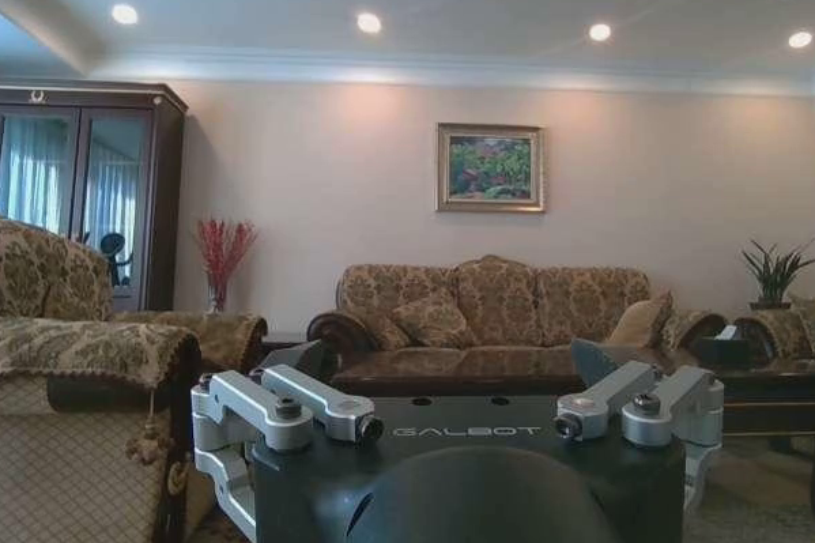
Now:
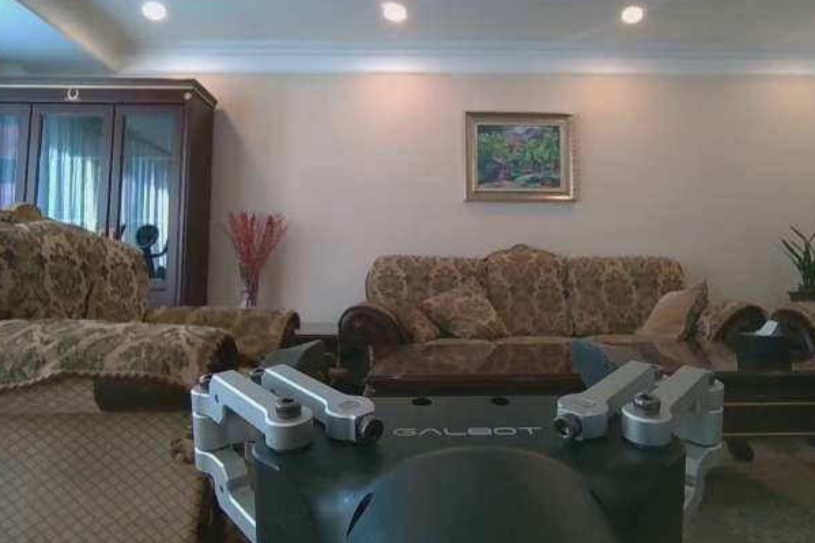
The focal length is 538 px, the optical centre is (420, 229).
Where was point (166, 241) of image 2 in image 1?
[132, 249]
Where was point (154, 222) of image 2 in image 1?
[120, 230]
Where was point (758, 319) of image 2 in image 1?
[720, 326]
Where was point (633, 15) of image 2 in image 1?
[601, 33]
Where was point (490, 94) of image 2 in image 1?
[462, 106]
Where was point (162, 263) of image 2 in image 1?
[127, 272]
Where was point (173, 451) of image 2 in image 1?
[129, 452]
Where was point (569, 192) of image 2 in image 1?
[539, 204]
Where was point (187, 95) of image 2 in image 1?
[156, 100]
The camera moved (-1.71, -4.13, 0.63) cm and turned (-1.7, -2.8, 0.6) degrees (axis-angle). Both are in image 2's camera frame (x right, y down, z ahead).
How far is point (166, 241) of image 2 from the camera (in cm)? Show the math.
Same point in image 1: (132, 249)
Lens distortion: small
With the camera's turn undone = (132, 249) rotated by (1.7, 2.8, -0.6) degrees = (165, 236)
Shift in y = 236 − 241 = -5 px, too small to triangulate
Depth ≈ 314.7 cm
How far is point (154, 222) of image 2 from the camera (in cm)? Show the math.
Same point in image 1: (120, 230)
Lens distortion: small
With the camera's turn undone = (120, 230) rotated by (1.7, 2.8, -0.6) degrees = (153, 217)
Shift in y = 217 − 222 = -5 px, too small to triangulate
Depth ≈ 318.3 cm
